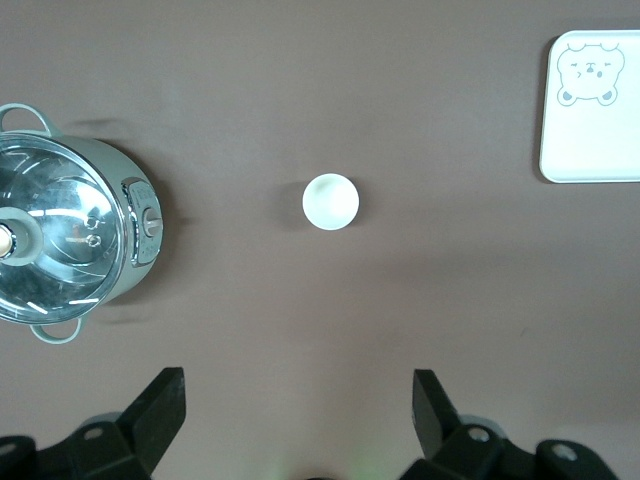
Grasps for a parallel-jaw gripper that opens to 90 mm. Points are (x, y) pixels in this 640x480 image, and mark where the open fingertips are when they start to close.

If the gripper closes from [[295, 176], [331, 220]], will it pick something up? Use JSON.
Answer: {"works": false, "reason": "finger_hits_object"}

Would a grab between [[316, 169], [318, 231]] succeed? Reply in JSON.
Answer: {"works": true}

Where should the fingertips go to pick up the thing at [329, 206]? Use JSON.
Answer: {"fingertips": [[302, 215], [357, 186]]}

